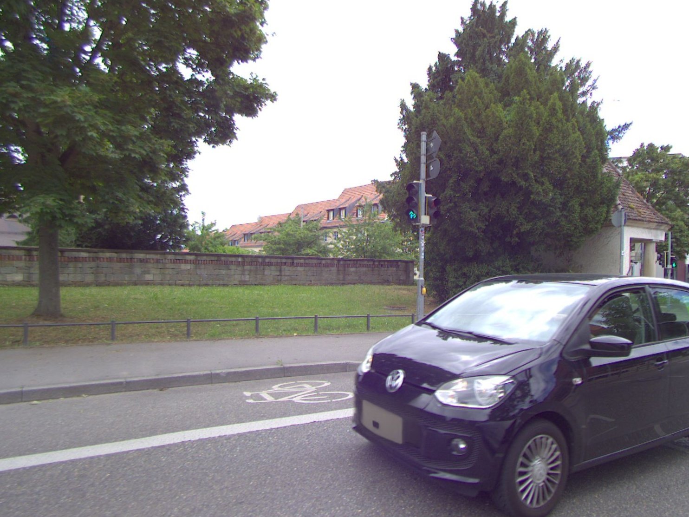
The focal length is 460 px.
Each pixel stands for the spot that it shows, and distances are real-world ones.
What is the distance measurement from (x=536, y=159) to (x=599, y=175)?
1998mm

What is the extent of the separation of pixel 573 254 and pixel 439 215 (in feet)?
16.6

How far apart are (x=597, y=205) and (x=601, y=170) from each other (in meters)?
1.77

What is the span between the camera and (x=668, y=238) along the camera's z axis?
27.6 metres

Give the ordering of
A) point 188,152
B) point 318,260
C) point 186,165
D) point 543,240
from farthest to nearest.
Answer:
point 318,260 > point 543,240 > point 188,152 > point 186,165

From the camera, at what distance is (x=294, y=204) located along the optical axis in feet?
263

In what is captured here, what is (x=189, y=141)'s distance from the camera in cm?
1025

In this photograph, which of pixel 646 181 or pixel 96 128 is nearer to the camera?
pixel 96 128

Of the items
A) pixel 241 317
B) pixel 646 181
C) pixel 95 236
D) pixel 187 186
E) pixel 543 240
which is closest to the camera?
pixel 241 317

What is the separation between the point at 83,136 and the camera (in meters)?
6.68

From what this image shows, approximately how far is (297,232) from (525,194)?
78.6 feet

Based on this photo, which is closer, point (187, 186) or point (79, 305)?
point (79, 305)

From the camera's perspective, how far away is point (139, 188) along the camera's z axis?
30.2ft

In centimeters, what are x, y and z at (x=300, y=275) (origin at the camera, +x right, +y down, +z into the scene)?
(-198, 75, 2054)

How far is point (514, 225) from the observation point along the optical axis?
12643 millimetres

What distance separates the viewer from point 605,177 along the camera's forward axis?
1334 cm

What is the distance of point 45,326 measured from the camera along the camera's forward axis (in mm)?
8150

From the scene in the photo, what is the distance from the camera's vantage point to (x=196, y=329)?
845cm

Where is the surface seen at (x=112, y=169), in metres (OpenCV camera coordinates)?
(-4.02, -1.48, 8.02)

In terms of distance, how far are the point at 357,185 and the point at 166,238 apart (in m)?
49.4

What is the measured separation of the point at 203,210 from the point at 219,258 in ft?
82.8

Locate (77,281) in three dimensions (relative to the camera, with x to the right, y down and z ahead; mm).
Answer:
(-8514, 716, 14711)

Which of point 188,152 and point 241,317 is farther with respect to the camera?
point 188,152
